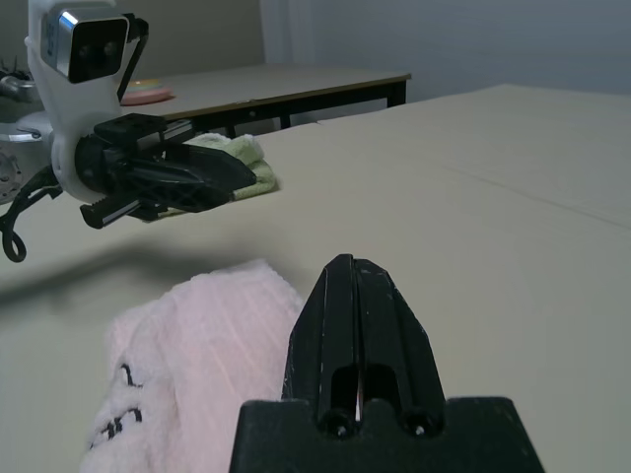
the spot at pixel (198, 87) distance from viewpoint:
1517 millimeters
distance from camera to the towel at (198, 356):
181 millimeters
less depth (the spot at pixel (211, 140) vs the spot at pixel (289, 218)):
the spot at pixel (289, 218)
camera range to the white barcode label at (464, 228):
can't see any white barcode label
